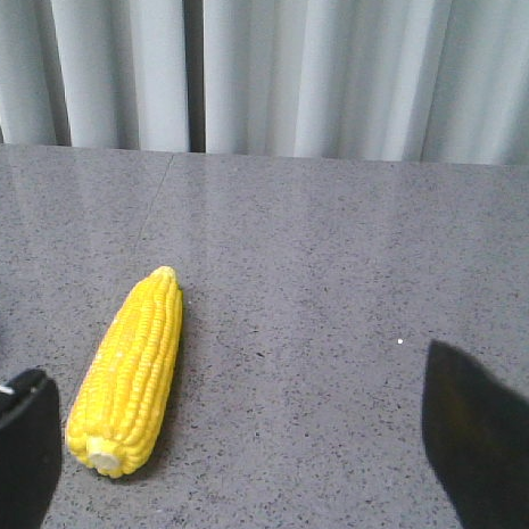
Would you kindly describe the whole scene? A yellow ear of corn, possibly a toy, lies on a speckled grey surface. Pale grey vertical folds or panels, like a curtain or blinds, run along the back. Dark, blurry gripper fingers show at the lower left and right edges.
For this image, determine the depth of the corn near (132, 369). 0.329 meters.
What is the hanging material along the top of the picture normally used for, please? Covering a window or screening an area
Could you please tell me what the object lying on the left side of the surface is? A yellow ear of corn
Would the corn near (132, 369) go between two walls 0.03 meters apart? Nope.
